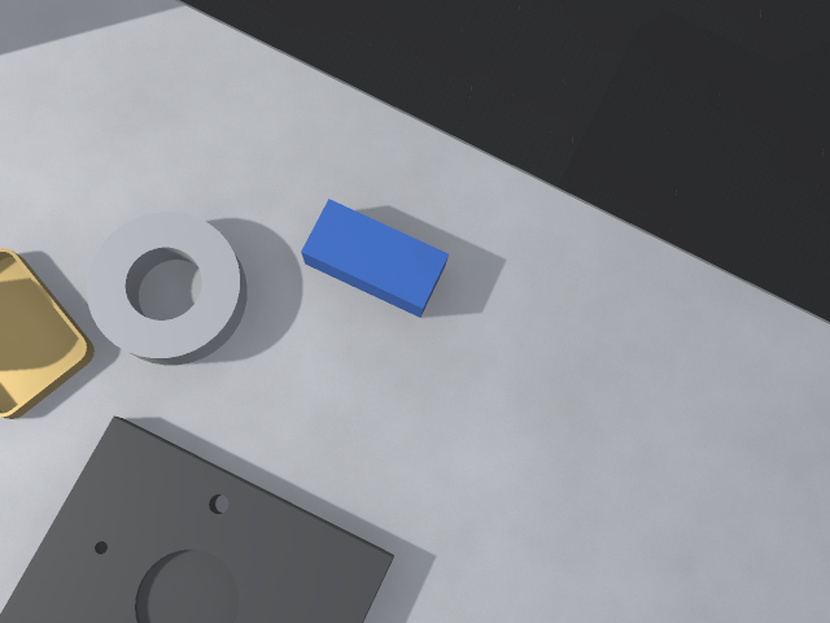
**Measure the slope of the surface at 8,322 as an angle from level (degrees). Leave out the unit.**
0

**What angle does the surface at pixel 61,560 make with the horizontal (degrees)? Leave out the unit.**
0

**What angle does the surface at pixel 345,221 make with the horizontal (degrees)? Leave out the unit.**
0

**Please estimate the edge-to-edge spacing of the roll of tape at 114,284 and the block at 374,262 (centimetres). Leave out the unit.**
3

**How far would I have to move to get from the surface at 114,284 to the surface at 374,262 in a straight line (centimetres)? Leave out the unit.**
11

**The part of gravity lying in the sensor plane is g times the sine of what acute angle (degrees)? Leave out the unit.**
13

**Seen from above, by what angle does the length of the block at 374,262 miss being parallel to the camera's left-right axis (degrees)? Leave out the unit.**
25

